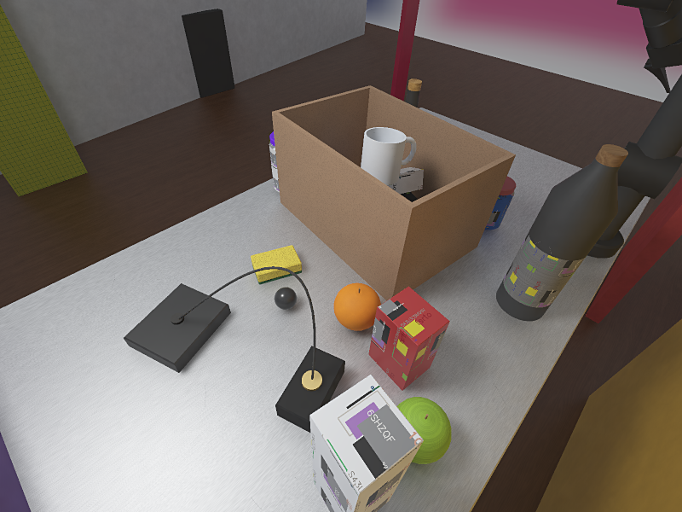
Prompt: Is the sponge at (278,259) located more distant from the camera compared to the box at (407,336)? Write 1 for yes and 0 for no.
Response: 1

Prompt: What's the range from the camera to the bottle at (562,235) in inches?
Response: I'd estimate 20.4 inches.

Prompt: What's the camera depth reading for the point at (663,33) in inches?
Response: That's 29.0 inches.

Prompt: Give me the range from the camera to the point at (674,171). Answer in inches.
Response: Depth: 24.6 inches.

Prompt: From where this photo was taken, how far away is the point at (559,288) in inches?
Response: Looks like 23.1 inches.

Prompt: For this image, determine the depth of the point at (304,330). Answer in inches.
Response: I'd estimate 24.2 inches.

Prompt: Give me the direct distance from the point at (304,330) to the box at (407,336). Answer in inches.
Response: Straight line: 8.2 inches.

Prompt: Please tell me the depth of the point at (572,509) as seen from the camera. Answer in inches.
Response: Depth: 36.1 inches.

